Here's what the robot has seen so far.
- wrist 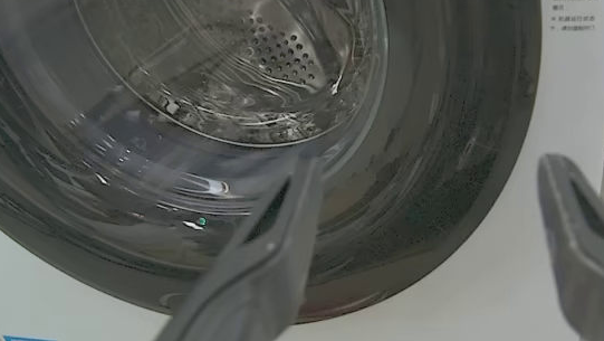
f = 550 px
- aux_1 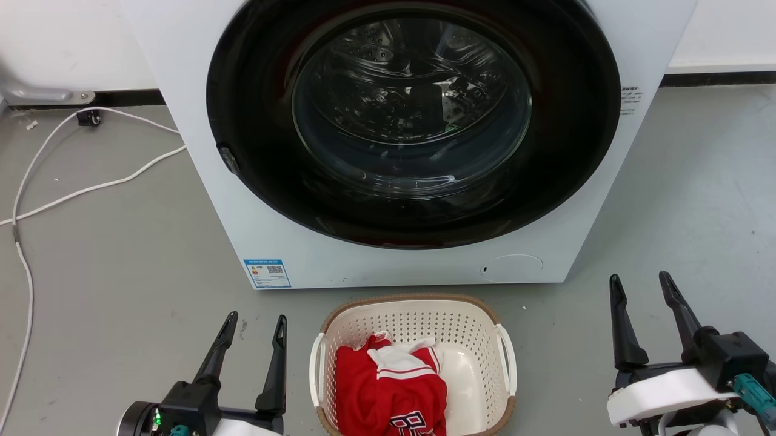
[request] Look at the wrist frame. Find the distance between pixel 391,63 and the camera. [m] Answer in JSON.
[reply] {"answer_m": 0.371}
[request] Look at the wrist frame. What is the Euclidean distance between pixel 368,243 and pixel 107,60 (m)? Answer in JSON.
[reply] {"answer_m": 0.272}
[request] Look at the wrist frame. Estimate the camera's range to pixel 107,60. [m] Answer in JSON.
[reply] {"answer_m": 0.509}
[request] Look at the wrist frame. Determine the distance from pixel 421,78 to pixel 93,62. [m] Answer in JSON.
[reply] {"answer_m": 0.293}
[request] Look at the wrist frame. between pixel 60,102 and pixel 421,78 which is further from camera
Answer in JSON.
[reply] {"answer": "pixel 60,102"}
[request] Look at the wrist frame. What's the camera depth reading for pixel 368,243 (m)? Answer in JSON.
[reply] {"answer_m": 0.436}
